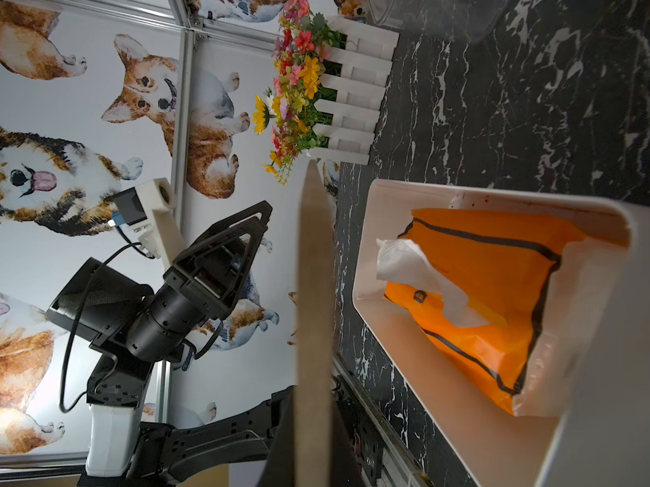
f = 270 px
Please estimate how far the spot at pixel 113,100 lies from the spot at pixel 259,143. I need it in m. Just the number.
0.371
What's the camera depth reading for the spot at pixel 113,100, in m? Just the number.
0.666
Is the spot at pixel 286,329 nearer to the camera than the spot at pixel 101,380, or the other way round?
spot at pixel 101,380
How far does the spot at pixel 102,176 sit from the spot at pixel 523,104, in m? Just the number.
0.841
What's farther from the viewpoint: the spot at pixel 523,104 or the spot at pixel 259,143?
spot at pixel 259,143
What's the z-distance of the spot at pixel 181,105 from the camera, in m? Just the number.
0.681
